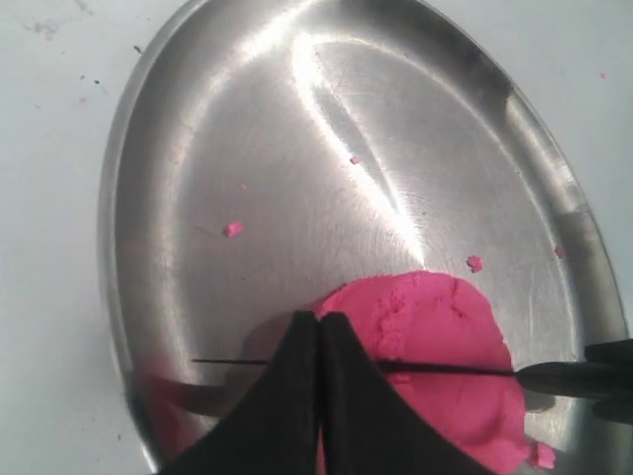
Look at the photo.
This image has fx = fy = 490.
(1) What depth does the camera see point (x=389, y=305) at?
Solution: 140 mm.
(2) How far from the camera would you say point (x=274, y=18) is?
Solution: 187 mm.
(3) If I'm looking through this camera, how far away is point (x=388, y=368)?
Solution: 132 mm.
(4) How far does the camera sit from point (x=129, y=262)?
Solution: 132 mm.
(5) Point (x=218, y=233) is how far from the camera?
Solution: 153 mm.
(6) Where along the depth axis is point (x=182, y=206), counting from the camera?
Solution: 150 mm.
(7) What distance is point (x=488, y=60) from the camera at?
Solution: 256 mm.
